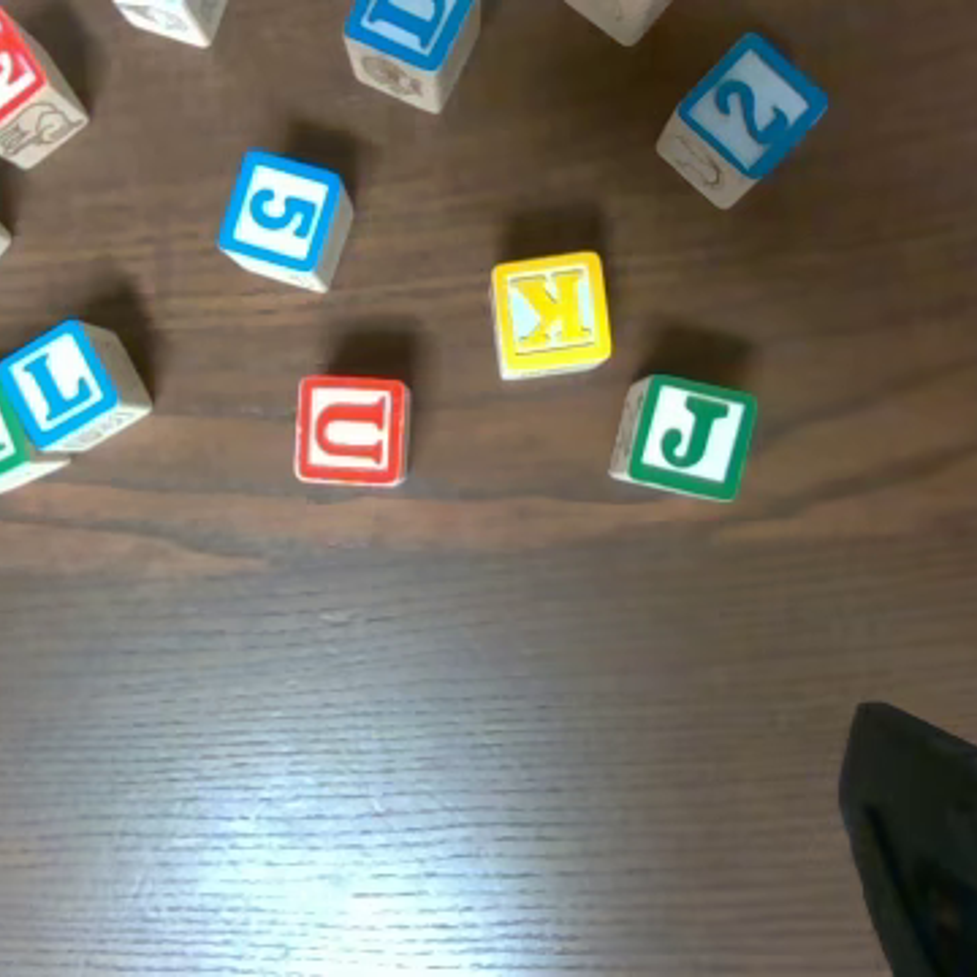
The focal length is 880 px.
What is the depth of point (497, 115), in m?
0.274
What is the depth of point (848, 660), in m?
0.266
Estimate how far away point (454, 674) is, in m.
0.281
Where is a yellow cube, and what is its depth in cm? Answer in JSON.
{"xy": [549, 289], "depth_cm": 24.4}
